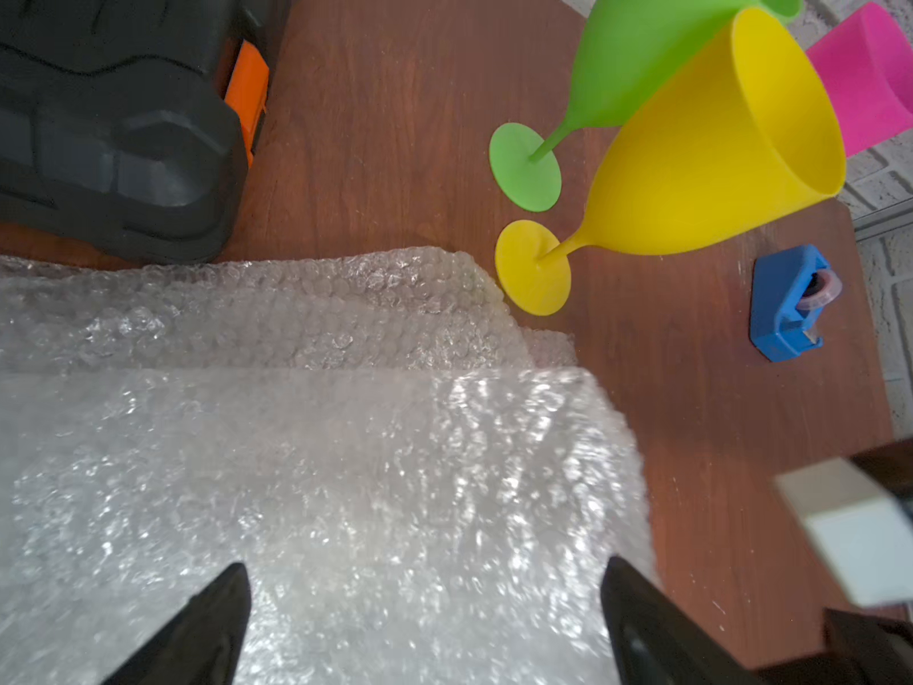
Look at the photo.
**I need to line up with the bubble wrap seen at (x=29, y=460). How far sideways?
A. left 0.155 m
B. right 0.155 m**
A

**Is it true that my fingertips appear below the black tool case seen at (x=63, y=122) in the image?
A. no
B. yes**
B

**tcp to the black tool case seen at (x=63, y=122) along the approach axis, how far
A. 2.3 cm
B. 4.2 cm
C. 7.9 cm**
C

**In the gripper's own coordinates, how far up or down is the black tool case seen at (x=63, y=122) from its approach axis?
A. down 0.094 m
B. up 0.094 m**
B

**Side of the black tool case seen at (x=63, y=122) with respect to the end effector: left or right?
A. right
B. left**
B

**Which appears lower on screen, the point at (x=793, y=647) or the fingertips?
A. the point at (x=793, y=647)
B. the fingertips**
A

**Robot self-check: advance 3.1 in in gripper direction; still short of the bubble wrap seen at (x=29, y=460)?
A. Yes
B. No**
B

